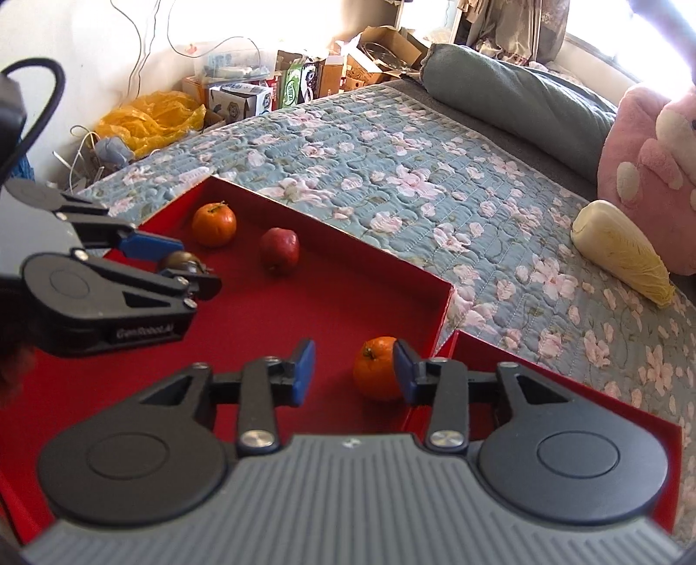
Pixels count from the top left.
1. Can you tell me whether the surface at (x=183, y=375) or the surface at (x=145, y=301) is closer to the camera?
The surface at (x=183, y=375).
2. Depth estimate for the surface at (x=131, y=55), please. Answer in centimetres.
76 cm.
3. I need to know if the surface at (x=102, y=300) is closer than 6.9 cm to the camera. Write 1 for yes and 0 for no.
0
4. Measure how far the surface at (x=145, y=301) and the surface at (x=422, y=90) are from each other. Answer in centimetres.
73 cm.
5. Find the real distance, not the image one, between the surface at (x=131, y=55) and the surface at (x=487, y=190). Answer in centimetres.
123 cm.
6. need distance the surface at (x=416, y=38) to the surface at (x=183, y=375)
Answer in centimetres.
235 cm.
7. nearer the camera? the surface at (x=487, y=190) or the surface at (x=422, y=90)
The surface at (x=487, y=190).
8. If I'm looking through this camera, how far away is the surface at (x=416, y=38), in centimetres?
175 cm.
